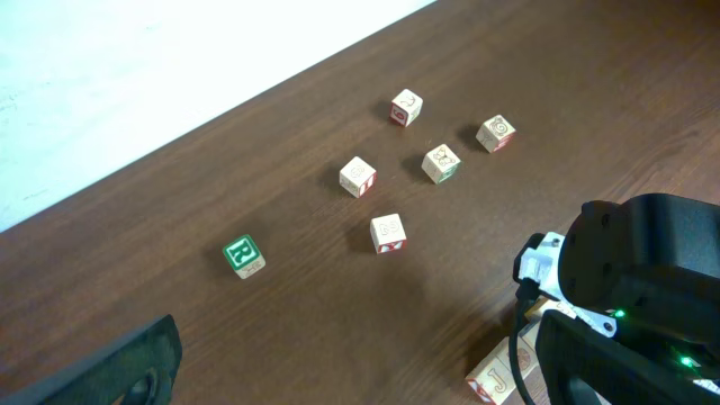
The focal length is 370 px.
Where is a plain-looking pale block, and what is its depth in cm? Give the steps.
Location: (358, 174)
Endpoints: (346, 188), (369, 165)
Size in pixels = √((369 - 346)² + (188 - 165)²) = 33 px
True size ≈ 3.8 cm
Depth = focal length × true size / size in pixels = 370 × 3.8 / 33 = 42.6 cm
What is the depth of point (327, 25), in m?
0.50
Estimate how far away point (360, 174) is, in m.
0.42
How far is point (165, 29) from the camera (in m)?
0.36
